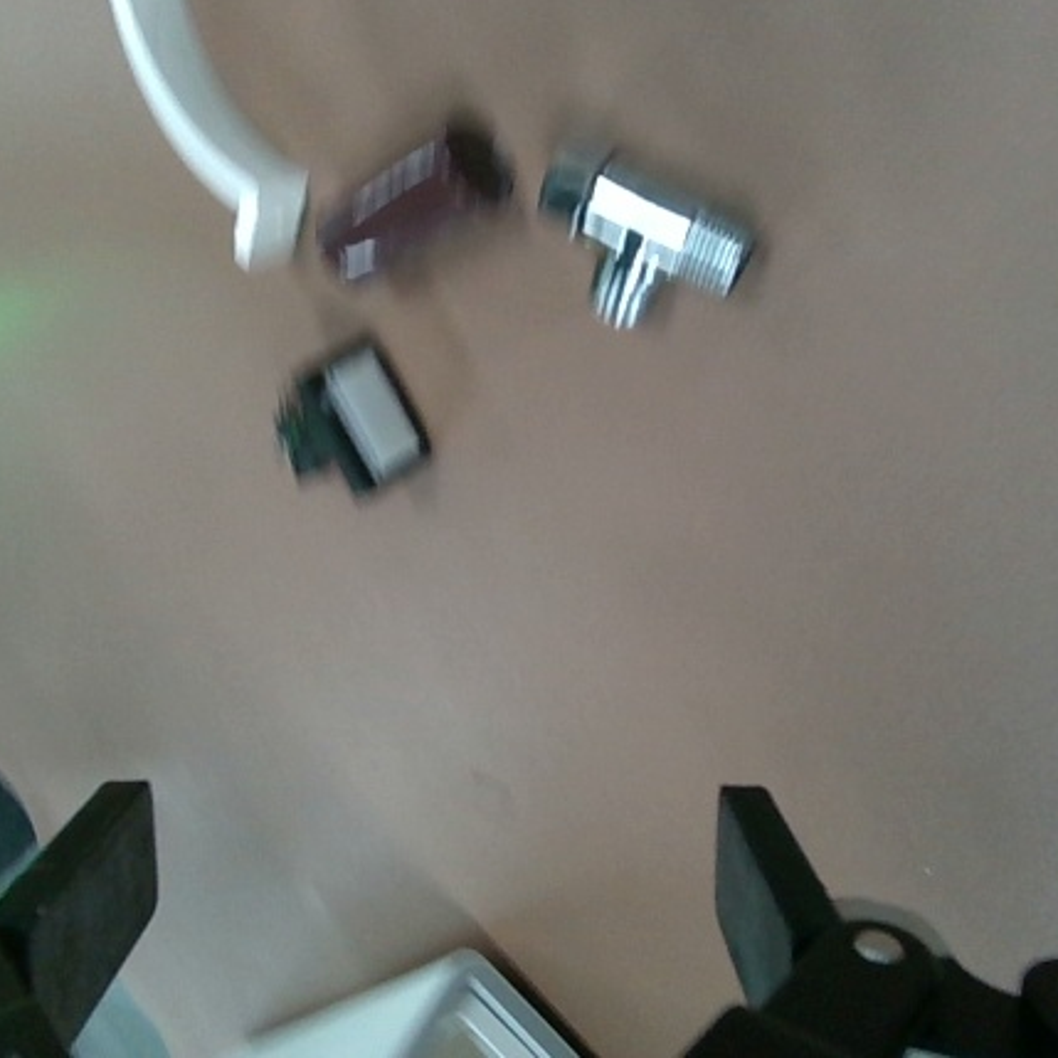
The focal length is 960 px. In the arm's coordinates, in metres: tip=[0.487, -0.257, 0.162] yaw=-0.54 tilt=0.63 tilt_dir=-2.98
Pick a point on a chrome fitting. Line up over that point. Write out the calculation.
Chrome fitting: pixel (652, 242)
Spot straight below the gripper: (722, 459)
Offset right in the picture ~ -0.020 m
Offset up in the picture ~ 0.068 m
Picture right, in the arm's axes = (cos(yaw), sin(yaw)) = (cos(-0.54), sin(-0.54)) = (0.858, -0.514)
Picture up, in the arm's axes = (-sin(yaw), cos(yaw)) = (0.514, 0.858)
Move = offset right * picture right + offset up * picture up = -0.020 * (0.858, -0.514) + 0.068 * (0.514, 0.858) = (0.018, 0.069) m
New position = tip + move = (0.487, -0.257) + (0.018, 0.069) = (0.505, -0.188) m
Distance to move = sqrt(0.018**2 + 0.069**2) = 0.071 m
Lined up already (within 0.02 m)? 0.071 >= 0.02, so no
